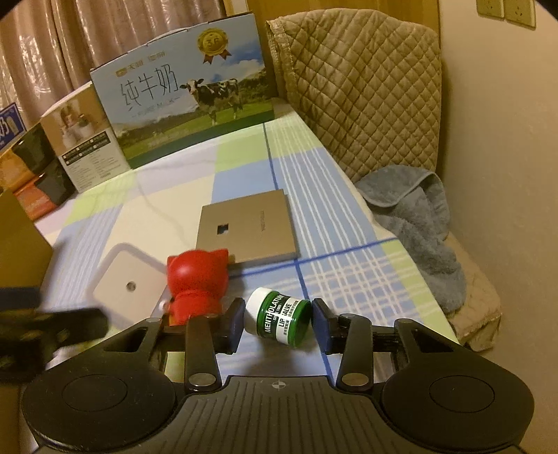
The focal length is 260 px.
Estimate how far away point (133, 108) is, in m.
0.33
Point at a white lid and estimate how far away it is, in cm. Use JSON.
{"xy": [258, 295], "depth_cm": 13.5}
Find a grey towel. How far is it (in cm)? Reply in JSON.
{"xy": [405, 199], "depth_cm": 54.3}
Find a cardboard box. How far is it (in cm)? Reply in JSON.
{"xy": [253, 226], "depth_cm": 23.8}
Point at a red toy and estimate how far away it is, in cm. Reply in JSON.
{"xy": [196, 275], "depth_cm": 17.2}
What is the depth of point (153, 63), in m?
0.29
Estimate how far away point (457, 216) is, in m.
0.67
